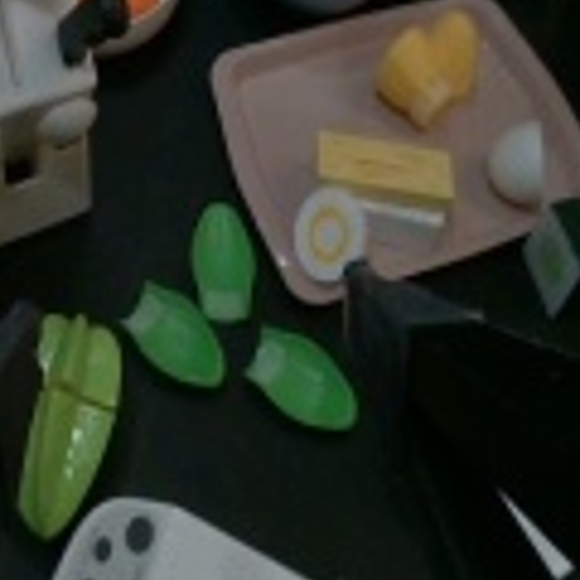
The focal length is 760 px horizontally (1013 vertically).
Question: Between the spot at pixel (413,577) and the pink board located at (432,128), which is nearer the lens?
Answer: the spot at pixel (413,577)

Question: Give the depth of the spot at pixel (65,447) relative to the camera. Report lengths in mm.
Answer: 323 mm

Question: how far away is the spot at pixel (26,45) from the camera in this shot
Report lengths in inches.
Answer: 12.3 in

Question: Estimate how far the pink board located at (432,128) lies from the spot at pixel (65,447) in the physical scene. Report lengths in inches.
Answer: 11.3 in

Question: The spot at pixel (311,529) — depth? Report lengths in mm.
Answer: 369 mm

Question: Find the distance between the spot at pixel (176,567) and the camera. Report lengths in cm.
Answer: 31.1 cm

